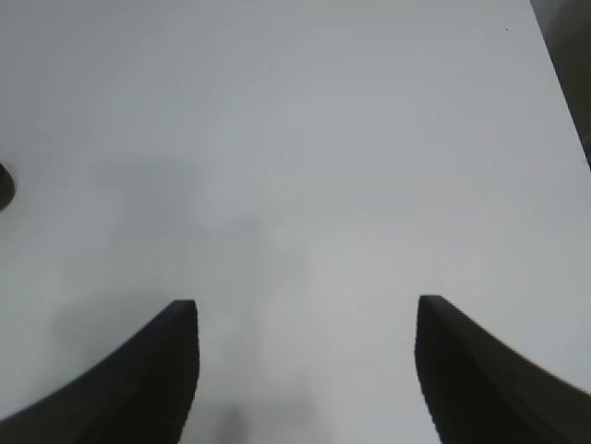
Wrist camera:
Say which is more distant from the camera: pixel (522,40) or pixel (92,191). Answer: pixel (522,40)
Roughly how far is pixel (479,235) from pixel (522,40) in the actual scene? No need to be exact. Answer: 263 millimetres
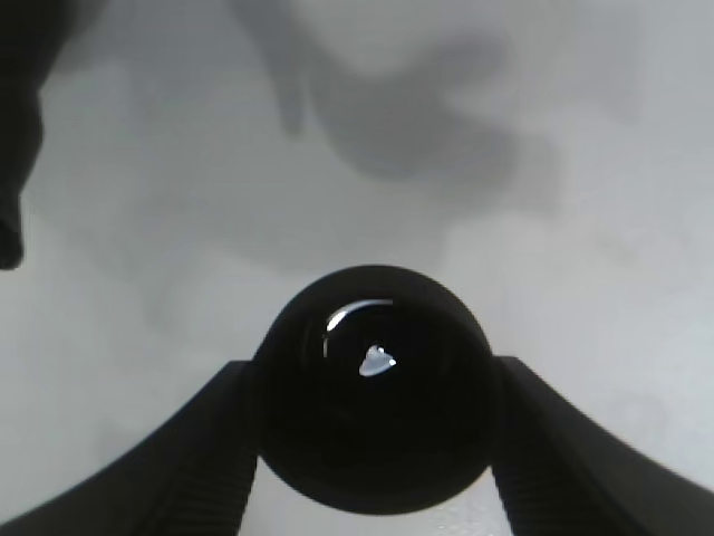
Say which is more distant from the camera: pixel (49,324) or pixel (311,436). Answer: pixel (49,324)
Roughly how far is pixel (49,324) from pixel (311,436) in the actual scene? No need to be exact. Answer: 148 millimetres
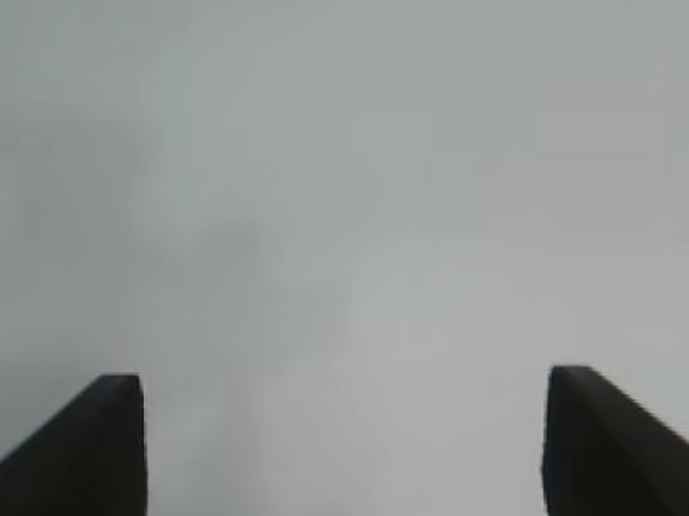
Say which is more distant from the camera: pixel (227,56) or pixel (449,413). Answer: pixel (227,56)
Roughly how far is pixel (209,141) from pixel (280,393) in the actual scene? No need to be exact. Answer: 138 millimetres
